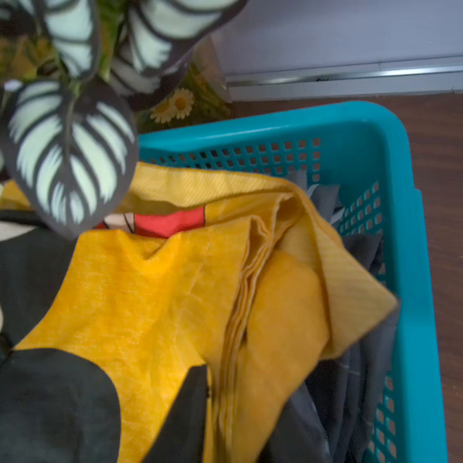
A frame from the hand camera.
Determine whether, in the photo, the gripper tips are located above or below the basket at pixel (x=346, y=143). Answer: below
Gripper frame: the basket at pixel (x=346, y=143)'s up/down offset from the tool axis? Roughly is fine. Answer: 6 cm up
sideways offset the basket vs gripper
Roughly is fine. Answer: 10 cm to the right
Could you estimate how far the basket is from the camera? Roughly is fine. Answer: about 19 cm
